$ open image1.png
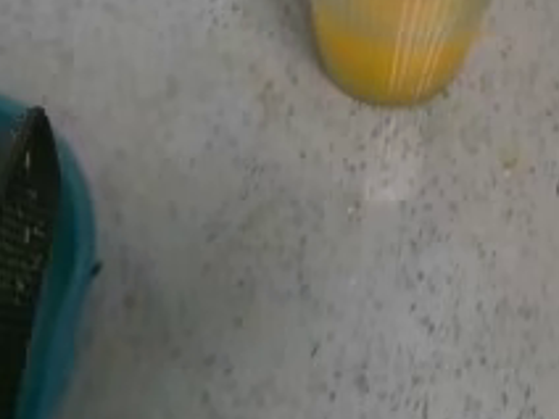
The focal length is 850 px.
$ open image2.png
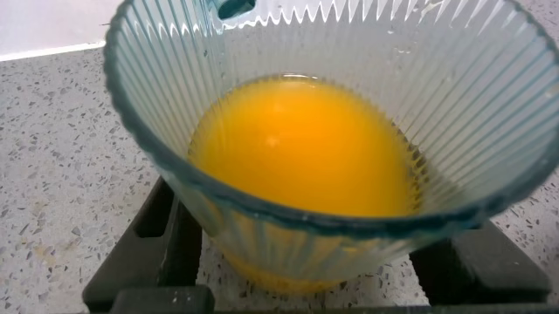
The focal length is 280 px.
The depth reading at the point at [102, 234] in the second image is 0.134 metres.
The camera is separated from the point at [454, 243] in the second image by 0.070 metres.
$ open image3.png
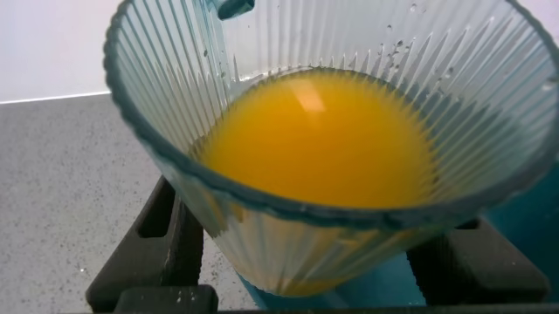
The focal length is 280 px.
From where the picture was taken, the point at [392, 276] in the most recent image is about 0.241 metres away.
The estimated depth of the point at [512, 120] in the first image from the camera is 0.387 metres.
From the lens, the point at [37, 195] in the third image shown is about 0.422 metres away.
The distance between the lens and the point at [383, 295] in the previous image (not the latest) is 0.123 metres.
